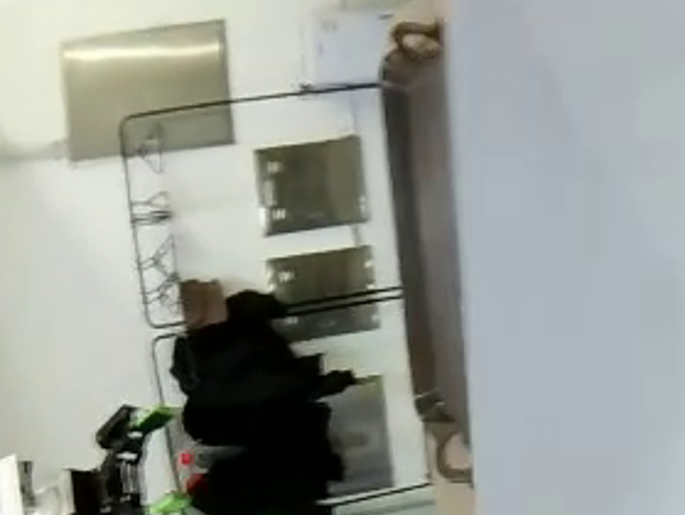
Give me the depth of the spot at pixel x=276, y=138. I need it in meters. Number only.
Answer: 4.51
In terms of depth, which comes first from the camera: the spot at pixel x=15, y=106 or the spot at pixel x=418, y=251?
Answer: spot at pixel x=418, y=251
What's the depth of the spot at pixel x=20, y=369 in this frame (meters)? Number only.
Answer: 4.43
